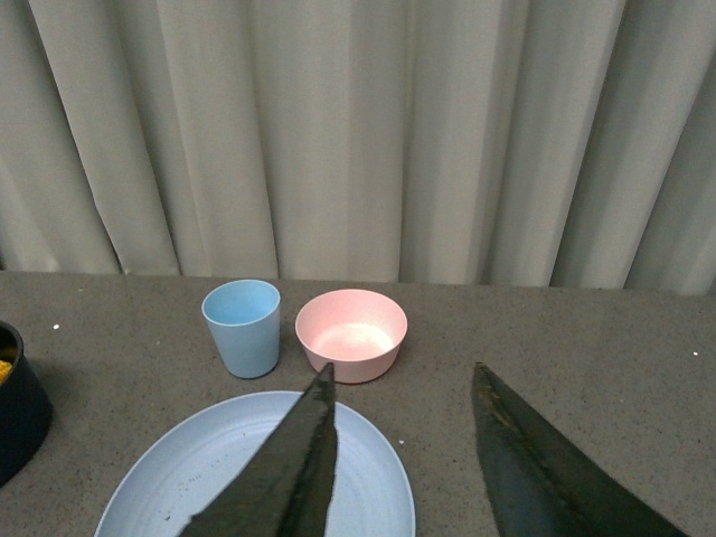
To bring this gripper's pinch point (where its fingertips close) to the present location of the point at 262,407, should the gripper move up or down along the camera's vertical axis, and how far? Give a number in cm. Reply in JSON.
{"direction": "down", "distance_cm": 10.1}

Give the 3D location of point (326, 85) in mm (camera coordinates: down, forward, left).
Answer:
(-208, 489, 36)

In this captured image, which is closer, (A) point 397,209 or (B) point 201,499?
(B) point 201,499

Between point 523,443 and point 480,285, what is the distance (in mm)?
572

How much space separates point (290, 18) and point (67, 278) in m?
0.482

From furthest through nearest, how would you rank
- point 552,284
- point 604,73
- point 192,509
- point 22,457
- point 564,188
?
point 552,284, point 564,188, point 604,73, point 22,457, point 192,509

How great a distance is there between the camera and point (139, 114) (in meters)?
0.536

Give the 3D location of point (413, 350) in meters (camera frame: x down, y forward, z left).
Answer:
(0.088, 0.509, -0.063)

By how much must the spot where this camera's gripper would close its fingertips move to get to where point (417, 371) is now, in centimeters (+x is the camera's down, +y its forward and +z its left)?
(8.3, 38.0, -5.6)

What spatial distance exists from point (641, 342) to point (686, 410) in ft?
0.334

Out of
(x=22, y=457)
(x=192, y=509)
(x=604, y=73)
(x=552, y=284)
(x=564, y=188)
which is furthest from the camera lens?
(x=552, y=284)

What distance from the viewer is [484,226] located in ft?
2.015

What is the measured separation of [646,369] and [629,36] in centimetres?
36.7

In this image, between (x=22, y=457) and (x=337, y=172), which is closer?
(x=22, y=457)

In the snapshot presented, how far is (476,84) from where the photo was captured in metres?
0.489

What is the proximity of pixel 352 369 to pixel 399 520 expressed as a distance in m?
0.151

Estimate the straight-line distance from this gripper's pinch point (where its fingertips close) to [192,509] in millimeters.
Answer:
321

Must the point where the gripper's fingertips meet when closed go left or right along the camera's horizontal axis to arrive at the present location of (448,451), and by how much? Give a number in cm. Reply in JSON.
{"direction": "right", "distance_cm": 7.2}

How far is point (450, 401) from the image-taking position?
44.5cm

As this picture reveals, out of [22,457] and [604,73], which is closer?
[22,457]

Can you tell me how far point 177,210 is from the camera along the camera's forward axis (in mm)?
600

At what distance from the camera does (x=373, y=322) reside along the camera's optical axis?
1.731ft

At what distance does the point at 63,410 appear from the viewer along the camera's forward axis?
0.440m

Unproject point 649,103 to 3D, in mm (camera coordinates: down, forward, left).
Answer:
(-193, 498, -328)

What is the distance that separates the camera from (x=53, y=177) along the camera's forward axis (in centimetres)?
55.8

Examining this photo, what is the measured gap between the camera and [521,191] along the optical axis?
58.2cm

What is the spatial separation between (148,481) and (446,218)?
43.7cm
